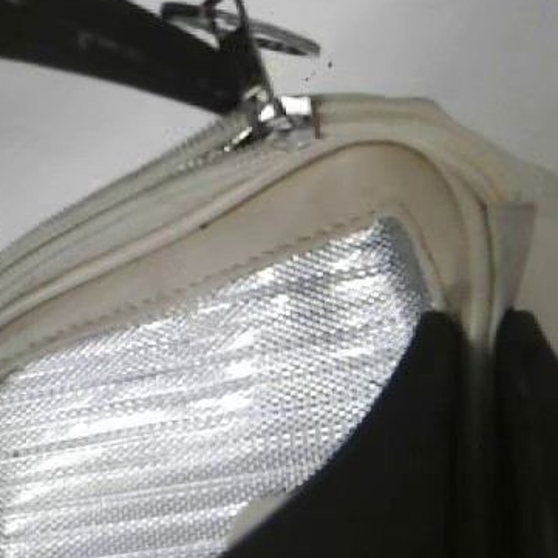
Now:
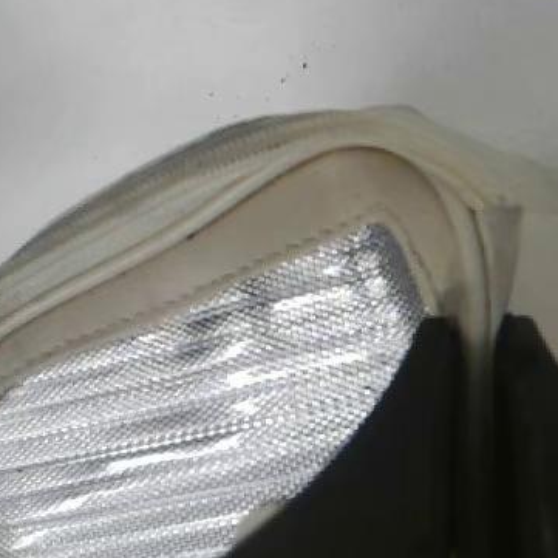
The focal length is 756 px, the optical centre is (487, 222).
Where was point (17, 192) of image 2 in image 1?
[40, 181]
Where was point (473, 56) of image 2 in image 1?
[502, 63]
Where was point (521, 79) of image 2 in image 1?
[549, 88]
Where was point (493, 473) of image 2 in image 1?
on the gripper
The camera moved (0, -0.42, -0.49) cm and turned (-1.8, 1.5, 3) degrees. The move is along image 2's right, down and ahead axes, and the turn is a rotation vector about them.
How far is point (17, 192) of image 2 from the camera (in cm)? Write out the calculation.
Match in image 1: (40, 181)
Lens distortion: too large to triangulate
Depth by eye: about 29.8 cm
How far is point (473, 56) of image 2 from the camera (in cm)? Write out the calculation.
Match in image 1: (502, 63)
Lens distortion: small
Corrected for the turn = (502, 63) rotated by (1.8, -1.5, -3) degrees = (473, 38)
Parallax in y = 38 - 56 = -18 px
Pixels from centre = 38 - 222 = -184 px
Depth = (focal length * move down - pixels from centre * move ahead) / parallax = (756 * (-0.42) - (-184) * (-0.49)) / (-18) = (-317.52 - 90.16) / (-18) = -407.68 / (-18) = 22.6 cm
